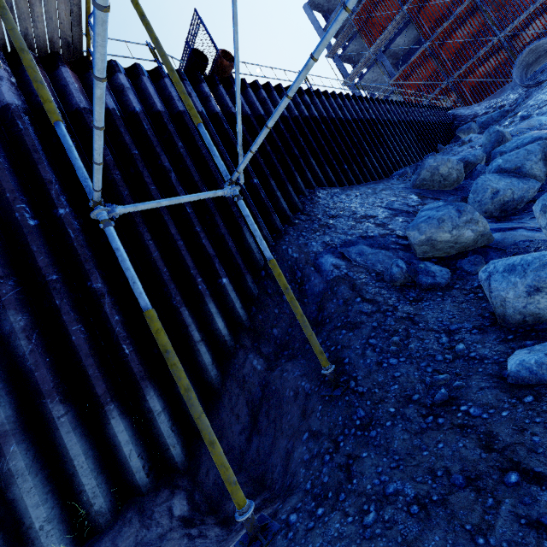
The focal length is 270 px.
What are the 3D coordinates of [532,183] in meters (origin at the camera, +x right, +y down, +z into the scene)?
(5.29, -1.84, 5.58)

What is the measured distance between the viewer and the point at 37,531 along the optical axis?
308 centimetres

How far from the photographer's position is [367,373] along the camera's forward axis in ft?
10.2

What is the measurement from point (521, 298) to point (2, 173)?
6.67 m

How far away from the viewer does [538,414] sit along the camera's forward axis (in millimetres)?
1783

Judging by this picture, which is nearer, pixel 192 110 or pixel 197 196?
pixel 197 196

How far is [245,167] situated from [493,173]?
5726 mm

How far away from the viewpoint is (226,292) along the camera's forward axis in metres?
5.35

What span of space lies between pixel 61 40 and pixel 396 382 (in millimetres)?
7803

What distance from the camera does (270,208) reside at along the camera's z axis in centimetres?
670

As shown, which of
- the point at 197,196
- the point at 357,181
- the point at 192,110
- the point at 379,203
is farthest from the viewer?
the point at 357,181

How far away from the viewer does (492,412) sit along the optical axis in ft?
6.56

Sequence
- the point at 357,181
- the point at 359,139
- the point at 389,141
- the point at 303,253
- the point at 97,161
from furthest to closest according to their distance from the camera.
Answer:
the point at 389,141, the point at 359,139, the point at 357,181, the point at 303,253, the point at 97,161

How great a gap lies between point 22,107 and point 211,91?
4217 millimetres

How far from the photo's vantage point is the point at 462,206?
13.4 ft

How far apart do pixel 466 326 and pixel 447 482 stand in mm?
1836

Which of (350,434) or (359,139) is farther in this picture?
(359,139)

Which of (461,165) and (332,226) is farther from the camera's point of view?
(461,165)

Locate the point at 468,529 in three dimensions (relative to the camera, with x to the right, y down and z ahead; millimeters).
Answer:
(1036, 1357, 1450)

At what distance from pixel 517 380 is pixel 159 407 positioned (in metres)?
4.26

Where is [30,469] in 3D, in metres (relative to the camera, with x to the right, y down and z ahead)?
(-2.87, 2.31, 3.22)

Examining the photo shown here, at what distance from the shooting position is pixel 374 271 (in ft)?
15.5

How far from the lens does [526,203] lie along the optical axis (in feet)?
18.2
